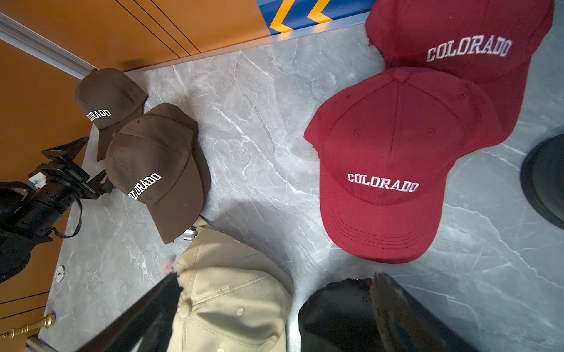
| fingertip plane to the brown cap seen at (157, 169) (m) | 0.266 |
| the brown cap seen at (157, 169) left/right from fingers (m; use signs: + is left) | 0.222 |
| pre-approach end effector alignment for the beige cap seen at (236, 296) (m; use signs: + is left and down) | [0.049, 0.144] |
| fingertips to the beige cap seen at (236, 296) along approach axis (m) | 0.088 |
